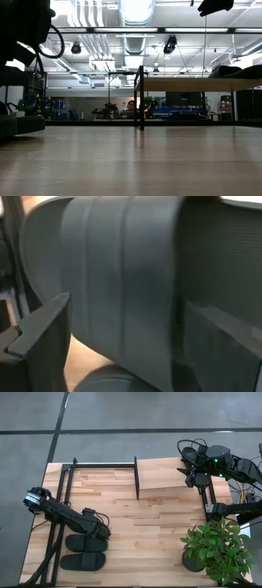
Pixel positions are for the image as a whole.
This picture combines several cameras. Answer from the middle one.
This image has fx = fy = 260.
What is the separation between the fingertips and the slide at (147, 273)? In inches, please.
Estimated at 0.6 in.
